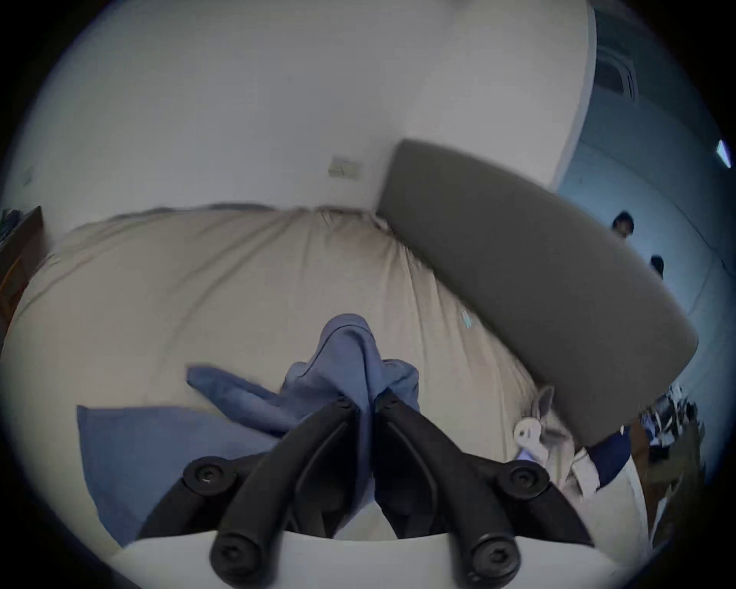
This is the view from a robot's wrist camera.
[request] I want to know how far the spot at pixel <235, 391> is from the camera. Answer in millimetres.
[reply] about 271 mm
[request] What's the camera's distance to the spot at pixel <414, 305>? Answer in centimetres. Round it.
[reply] about 62 cm
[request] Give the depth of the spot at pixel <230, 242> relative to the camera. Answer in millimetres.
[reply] about 604 mm
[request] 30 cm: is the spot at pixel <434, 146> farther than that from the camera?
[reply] yes
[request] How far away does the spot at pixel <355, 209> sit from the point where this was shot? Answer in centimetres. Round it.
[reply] about 116 cm
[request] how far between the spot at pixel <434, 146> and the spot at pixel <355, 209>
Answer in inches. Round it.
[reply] about 22 in
